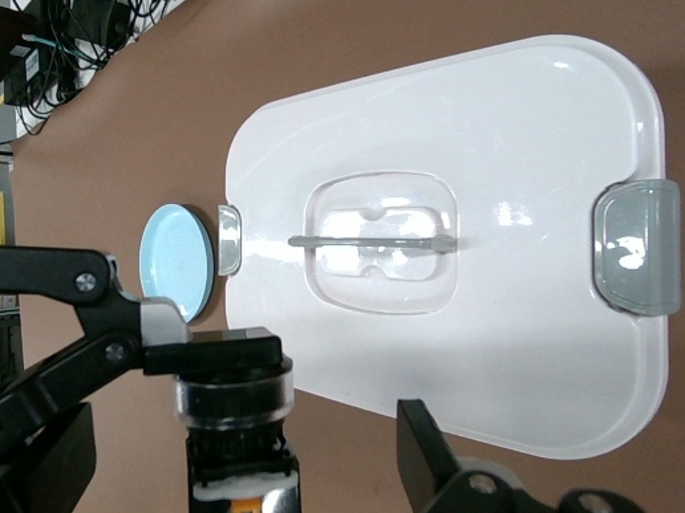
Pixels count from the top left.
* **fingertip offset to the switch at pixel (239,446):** 0.001 metres to the left / 0.008 metres down / 0.009 metres back
